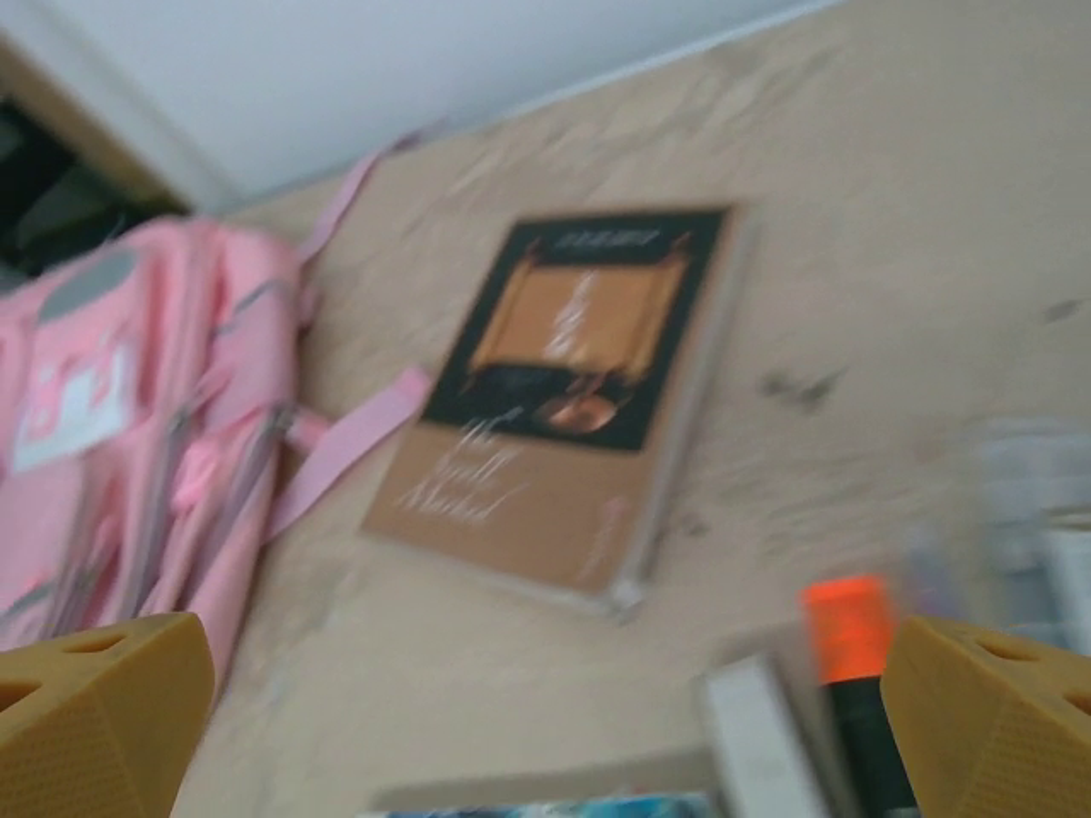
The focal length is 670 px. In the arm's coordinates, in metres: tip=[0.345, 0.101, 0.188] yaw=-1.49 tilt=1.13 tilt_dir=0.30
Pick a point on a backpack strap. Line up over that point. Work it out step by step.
Backpack strap: pixel (350, 443)
Going straight down, the gripper lands at: (751, 774)
Error right in the picture ≈ -0.198 m
Error up in the picture ≈ 0.179 m
Picture right, in the arm's axes = (cos(yaw), sin(yaw)) = (cos(-1.49), sin(-1.49)) = (0.081, -0.997)
Picture up, in the arm's axes = (-sin(yaw), cos(yaw)) = (0.997, 0.081)
Move = error right × picture right + error up × picture up = -0.198 × (0.081, -0.997) + 0.179 × (0.997, 0.081) = (0.162, 0.212) m
Target = tip + move = (0.345, 0.101) + (0.162, 0.212) = (0.507, 0.313) m
Distance to move = √(0.162² + 0.212²) = 0.267 m
Lined up to begin with (within 0.02 m)? 0.267 ≥ 0.02, so no
